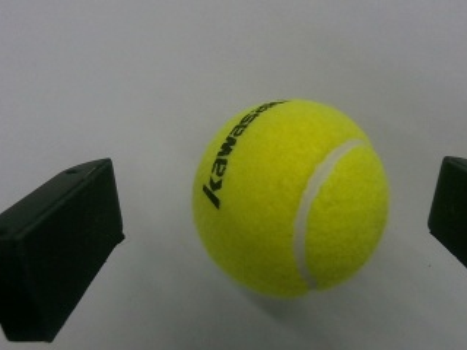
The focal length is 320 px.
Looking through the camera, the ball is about 3 in away.
